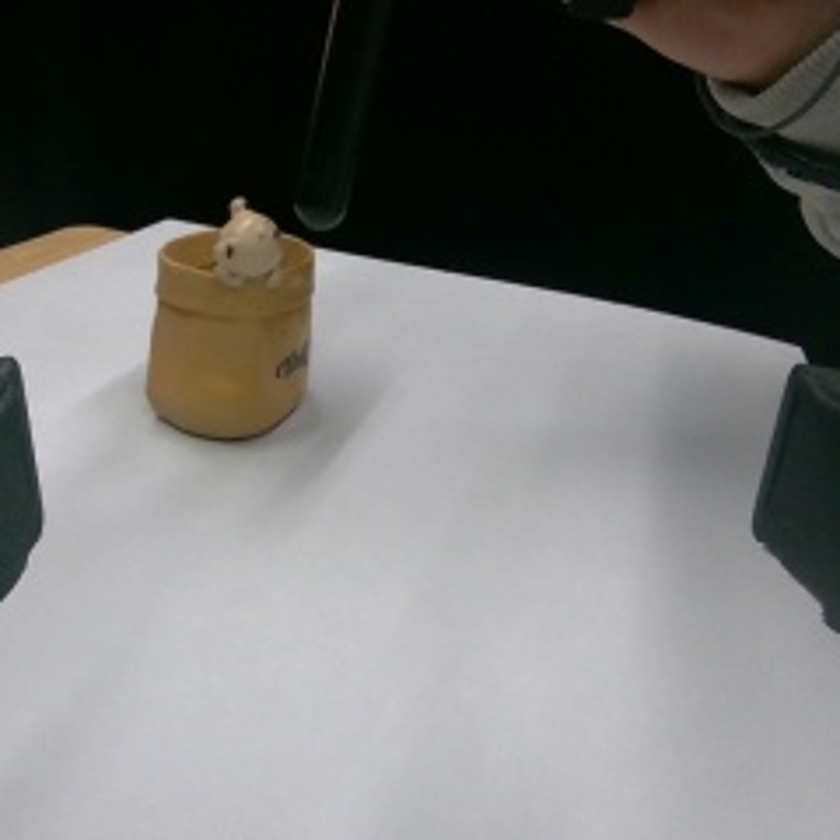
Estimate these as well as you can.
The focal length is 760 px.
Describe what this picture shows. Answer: A yellowish pot with a small cream animal figure on its rim stands on a pale tabletop, with a clear tube and part of a person's arm above and dark gripper jaws at the sides.
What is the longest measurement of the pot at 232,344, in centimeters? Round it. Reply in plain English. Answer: Looks like 10 cm.
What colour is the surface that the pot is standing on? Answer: White
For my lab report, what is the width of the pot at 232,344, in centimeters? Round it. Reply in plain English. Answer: Looks like 7 cm.
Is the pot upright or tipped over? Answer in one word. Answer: Upright
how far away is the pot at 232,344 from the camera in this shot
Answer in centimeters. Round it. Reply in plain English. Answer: Looks like 33 cm.
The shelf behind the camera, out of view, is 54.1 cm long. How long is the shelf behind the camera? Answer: The shelf behind the camera is 54.1 cm long.
